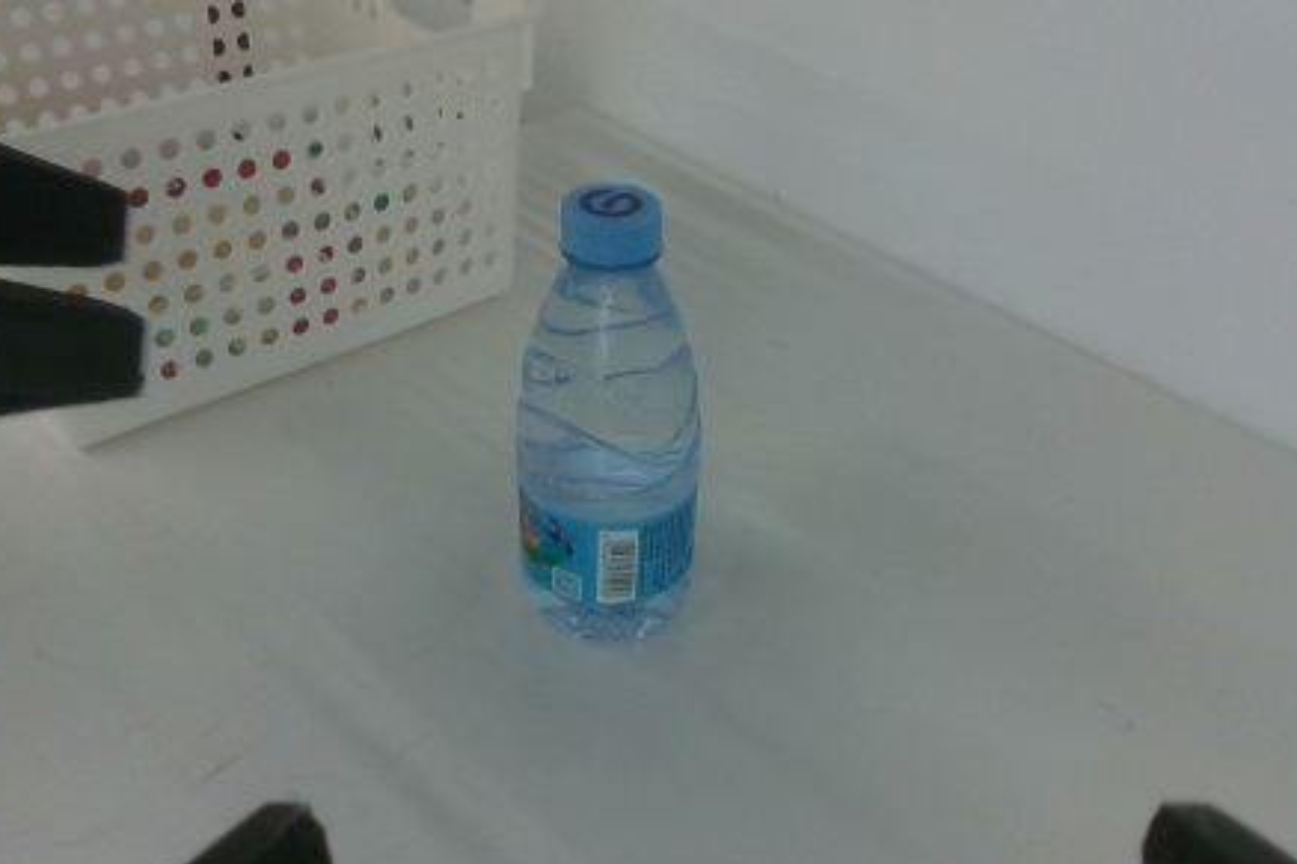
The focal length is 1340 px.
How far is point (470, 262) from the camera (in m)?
0.678
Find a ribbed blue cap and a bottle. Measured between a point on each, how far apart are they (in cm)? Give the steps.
Ribbed blue cap: pixel (606, 212), depth ≈ 41.2 cm
Bottle: pixel (606, 396), depth ≈ 43.2 cm
Difference across the image ≈ 5.4 cm
Depth difference = 43.2 − 41.2 = 2.0 cm
Straight-line distance = √(difference across the image² + depth difference²) = √(5.4² + 2.0²) = 5.8 cm
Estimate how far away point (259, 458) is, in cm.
58.6
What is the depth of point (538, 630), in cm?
51.3
